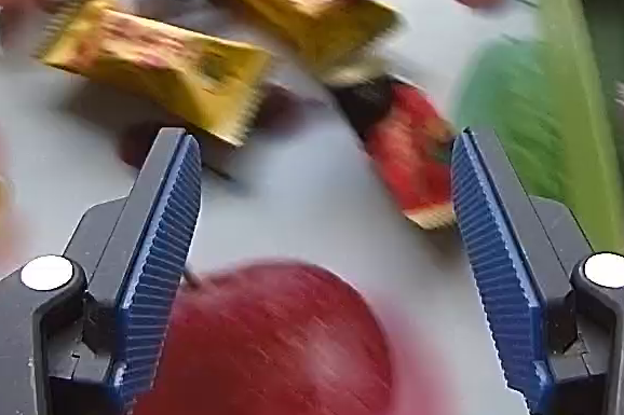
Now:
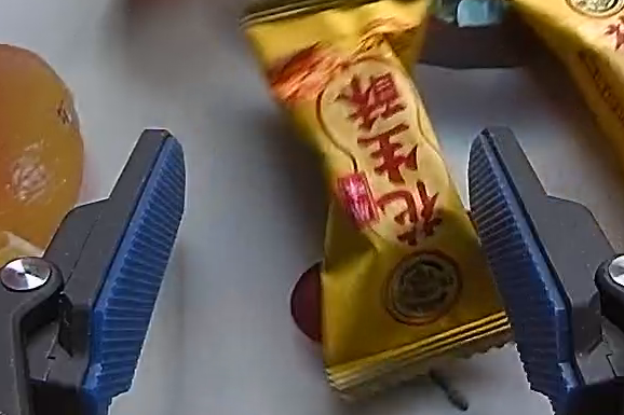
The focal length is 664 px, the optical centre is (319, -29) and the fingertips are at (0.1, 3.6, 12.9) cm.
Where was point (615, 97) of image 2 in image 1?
out of view
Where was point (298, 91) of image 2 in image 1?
[82, 56]
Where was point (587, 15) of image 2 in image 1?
out of view
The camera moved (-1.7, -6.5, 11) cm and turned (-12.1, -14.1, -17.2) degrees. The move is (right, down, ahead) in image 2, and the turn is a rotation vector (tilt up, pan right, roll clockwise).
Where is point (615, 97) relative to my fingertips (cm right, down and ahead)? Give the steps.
Same point in image 1: out of view, so can't triangulate
Estimated depth ≈ 12.5 cm
Right of the camera ≈ 6.1 cm
Down from the camera ≈ 2.6 cm
From the fingertips = (right, down, depth) - fingertips = (6.1, 2.6, 12.5) - (0.1, 3.6, 12.9) = (6.0, -1.0, -0.4) cm
Would closing now pinch that exact spot? no
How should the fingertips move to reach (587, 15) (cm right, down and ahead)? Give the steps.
Same point in image 1: out of view, so can't triangulate
Estimated depth ≈ 13.8 cm
Right of the camera ≈ 5.9 cm
Down from the camera ≈ 1.0 cm
From the fingertips = (right, down, depth) - fingertips = (5.9, 1.0, 13.8) - (0.1, 3.6, 12.9) = (5.8, -2.6, 0.9) cm
Would closing now pinch that exact spot? no
